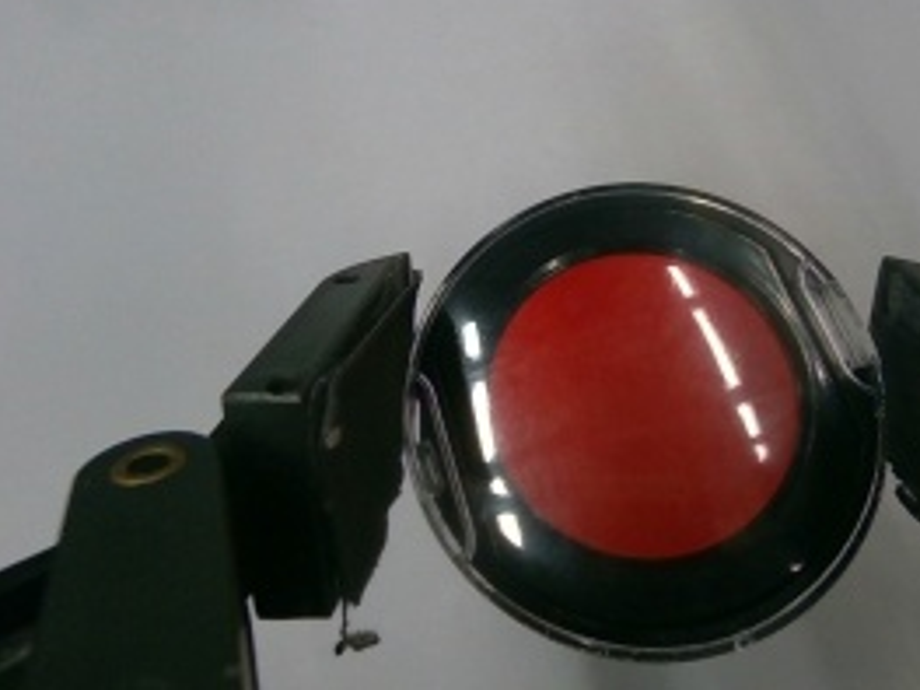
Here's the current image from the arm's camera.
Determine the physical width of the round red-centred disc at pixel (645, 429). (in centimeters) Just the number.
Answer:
3.2
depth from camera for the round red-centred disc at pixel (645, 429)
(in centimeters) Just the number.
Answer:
7.8
